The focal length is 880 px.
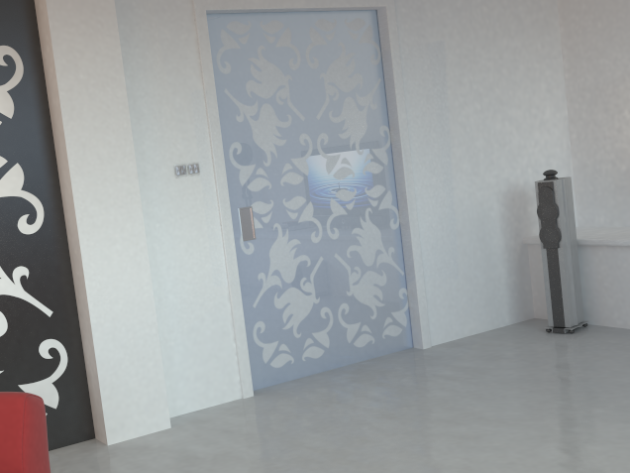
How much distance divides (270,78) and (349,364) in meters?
2.06

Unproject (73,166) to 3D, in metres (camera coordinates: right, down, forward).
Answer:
(-1.34, -0.39, 4.80)

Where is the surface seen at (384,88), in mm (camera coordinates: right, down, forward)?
(500, -1065, 6393)

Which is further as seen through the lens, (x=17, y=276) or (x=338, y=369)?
(x=338, y=369)

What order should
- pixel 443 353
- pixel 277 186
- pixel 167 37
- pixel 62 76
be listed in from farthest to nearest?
pixel 443 353
pixel 277 186
pixel 167 37
pixel 62 76

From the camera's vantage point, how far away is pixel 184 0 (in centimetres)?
539

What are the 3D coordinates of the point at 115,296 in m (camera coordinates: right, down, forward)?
(-1.14, 0.35, 4.94)

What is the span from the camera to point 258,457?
4472 millimetres

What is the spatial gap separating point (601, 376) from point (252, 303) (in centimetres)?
219

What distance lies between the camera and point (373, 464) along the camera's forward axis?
421cm

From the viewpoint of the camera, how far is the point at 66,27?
188 inches

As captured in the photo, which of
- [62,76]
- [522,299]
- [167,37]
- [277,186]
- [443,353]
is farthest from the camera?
[522,299]

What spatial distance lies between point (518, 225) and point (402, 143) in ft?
4.34

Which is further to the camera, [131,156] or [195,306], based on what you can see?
[195,306]

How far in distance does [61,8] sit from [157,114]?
0.86m

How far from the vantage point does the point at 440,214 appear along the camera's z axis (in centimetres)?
658

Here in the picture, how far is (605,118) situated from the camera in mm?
7046

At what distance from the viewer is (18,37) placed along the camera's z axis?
4816 mm

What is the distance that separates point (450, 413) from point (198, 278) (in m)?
1.73

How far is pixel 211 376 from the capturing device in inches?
217

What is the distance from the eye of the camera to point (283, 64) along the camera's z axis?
591 centimetres

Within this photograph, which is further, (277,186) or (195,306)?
(277,186)

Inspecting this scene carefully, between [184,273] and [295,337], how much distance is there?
996 mm
